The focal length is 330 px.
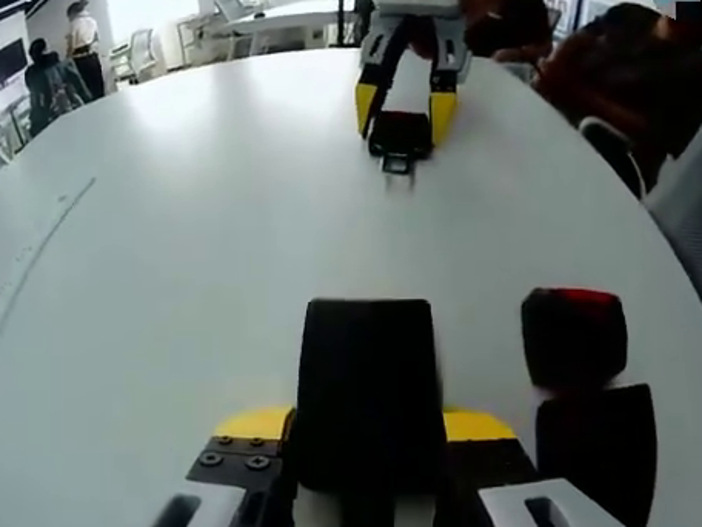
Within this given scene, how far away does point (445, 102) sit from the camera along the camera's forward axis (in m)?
0.235

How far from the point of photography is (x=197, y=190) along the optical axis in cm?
22.3

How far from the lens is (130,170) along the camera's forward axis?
0.254 meters

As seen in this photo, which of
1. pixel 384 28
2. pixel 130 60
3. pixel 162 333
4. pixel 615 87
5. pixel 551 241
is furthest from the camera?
pixel 130 60

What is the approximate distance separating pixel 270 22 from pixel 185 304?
2.125m

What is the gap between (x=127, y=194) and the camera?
8.87 inches

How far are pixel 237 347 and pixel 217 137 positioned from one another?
0.732 feet

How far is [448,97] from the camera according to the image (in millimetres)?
234

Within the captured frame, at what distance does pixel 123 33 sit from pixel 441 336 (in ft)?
18.892

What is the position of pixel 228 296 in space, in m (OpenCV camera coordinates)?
(-0.064, 0.018, 0.162)

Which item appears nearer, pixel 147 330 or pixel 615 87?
pixel 147 330

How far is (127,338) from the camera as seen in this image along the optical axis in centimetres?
14.2

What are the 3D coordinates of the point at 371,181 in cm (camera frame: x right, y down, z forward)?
(1.5, -5.8, 22.6)

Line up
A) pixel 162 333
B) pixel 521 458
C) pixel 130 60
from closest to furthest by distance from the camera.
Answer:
pixel 521 458, pixel 162 333, pixel 130 60

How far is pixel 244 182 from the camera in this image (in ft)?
0.743

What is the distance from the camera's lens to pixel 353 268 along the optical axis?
174mm

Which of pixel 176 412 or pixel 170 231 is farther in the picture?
pixel 170 231

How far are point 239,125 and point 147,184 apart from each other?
0.113 m

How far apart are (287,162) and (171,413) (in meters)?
0.193

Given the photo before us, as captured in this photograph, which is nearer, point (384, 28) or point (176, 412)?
point (176, 412)

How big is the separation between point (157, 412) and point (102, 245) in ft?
0.453

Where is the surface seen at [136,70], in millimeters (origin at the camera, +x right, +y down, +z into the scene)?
(-2830, -2468, 3004)

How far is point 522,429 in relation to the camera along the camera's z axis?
0.114m
